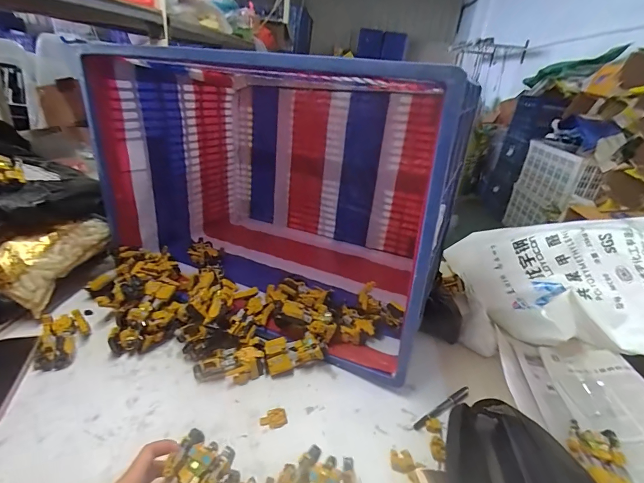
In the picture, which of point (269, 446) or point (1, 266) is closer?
point (269, 446)

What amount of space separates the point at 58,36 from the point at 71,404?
3.134ft

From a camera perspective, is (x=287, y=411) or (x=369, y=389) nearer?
(x=287, y=411)

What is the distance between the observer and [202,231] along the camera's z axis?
3.130 ft

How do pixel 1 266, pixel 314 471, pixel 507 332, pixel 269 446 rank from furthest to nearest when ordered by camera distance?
pixel 507 332 > pixel 1 266 > pixel 269 446 > pixel 314 471

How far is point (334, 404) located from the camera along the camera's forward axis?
531 millimetres

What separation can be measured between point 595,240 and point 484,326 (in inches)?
10.60

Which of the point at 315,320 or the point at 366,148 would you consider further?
the point at 366,148

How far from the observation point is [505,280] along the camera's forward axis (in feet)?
2.59

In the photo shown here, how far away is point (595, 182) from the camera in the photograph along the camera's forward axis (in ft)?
7.60

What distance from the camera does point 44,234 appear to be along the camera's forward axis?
582 mm

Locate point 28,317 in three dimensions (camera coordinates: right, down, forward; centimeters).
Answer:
(-50.6, 13.1, 59.7)

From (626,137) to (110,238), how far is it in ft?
9.35

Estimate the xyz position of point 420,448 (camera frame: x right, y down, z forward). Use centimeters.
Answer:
(13.7, 28.9, 48.3)

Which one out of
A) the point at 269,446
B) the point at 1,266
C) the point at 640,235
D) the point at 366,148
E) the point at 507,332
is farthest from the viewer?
the point at 366,148

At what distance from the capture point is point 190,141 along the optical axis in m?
0.79

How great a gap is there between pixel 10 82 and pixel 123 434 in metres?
1.23

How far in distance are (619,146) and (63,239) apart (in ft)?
9.46

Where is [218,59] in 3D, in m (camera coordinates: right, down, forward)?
(-0.137, -0.240, 0.457)

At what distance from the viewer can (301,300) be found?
0.66 m

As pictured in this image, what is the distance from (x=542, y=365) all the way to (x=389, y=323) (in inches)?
12.21

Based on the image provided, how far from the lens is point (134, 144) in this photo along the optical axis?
26.27 inches

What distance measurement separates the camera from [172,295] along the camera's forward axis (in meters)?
0.62
